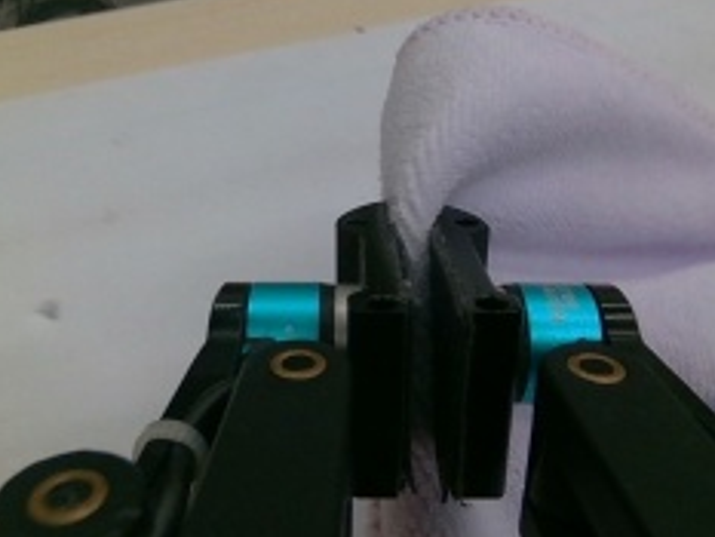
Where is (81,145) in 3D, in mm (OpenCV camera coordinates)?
(-89, -40, 211)

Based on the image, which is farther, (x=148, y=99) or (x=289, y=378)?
(x=148, y=99)

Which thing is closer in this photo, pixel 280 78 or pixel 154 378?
pixel 154 378

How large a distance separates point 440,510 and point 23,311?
0.13 m

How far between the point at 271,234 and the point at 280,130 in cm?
4.4

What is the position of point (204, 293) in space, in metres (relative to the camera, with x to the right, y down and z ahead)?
(-0.041, 0.006, 0.179)

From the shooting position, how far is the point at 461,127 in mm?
120

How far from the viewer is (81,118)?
0.22 m

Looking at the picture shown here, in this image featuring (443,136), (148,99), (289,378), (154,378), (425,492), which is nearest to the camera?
(289,378)

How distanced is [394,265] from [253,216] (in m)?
0.11

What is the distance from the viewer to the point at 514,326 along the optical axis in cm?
7.8

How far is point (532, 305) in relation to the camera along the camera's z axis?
0.267 feet

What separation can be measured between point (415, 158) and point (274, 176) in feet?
0.32

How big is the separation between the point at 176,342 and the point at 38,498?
4.62 inches

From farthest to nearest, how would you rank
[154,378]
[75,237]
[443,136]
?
[75,237], [154,378], [443,136]

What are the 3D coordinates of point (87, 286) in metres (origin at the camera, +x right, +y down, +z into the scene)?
(-0.073, 0.005, 0.179)

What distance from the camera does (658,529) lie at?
0.05 metres

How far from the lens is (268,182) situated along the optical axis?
0.665 feet

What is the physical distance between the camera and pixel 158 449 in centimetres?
6.4

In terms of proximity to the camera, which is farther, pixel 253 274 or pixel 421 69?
pixel 253 274

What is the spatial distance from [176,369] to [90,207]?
6.3 centimetres

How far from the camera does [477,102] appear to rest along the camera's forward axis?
4.83 inches

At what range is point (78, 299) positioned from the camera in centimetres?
17.7
